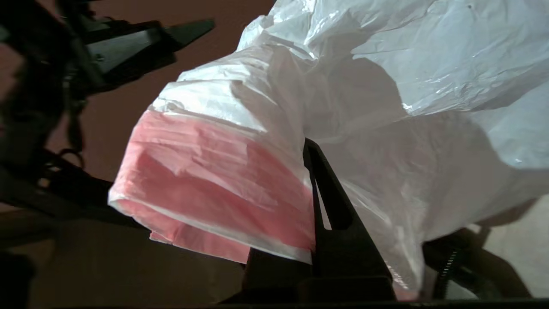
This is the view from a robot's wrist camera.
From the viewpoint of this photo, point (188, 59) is 668 millimetres away.
